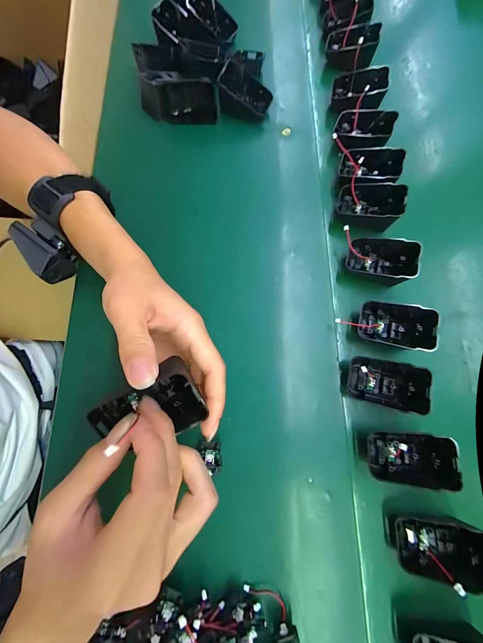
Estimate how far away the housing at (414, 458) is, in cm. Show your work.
Endpoints: (366, 457), (459, 464)
Actual span ≈ 8.3 cm
Apparent span = √((459 - 366)² + (464 - 457)²) = 93 px
Focal length ≈ 250 px
Distance = focal length × actual span / apparent span = 250 × 8.3 / 93 = 22.3 cm
